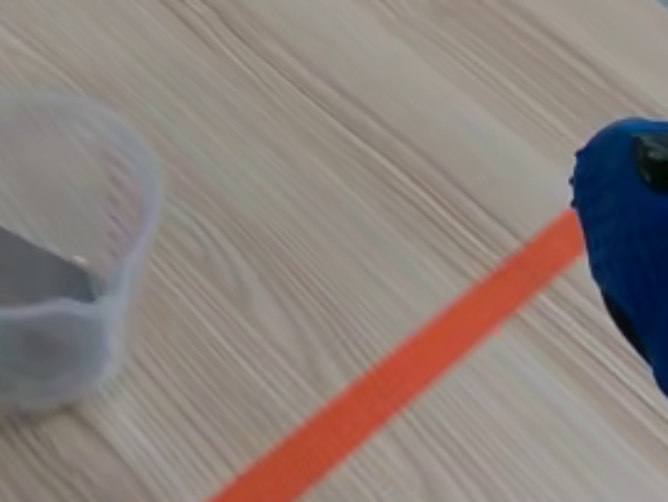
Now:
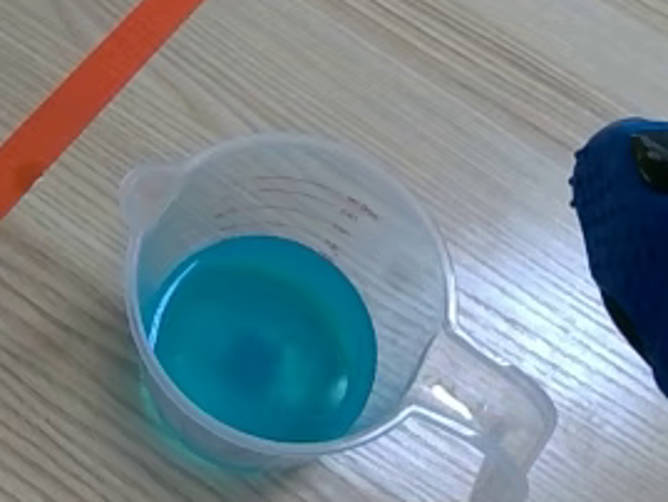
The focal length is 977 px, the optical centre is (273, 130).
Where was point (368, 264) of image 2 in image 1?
out of view
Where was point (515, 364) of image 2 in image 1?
out of view
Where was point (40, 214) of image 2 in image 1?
out of view
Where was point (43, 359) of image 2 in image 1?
out of view
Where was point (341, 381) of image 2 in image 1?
out of view
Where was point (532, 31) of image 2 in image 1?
out of view
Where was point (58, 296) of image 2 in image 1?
out of view
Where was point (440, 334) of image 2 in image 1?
out of view
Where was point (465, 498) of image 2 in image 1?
out of view
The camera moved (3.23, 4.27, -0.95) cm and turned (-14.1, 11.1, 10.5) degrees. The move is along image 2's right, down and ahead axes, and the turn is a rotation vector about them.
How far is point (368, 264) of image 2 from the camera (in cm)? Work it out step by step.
In image 1: out of view, so can't triangulate
Depth ≈ 31.9 cm
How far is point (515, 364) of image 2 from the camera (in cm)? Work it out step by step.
In image 1: out of view, so can't triangulate
Depth ≈ 36.2 cm
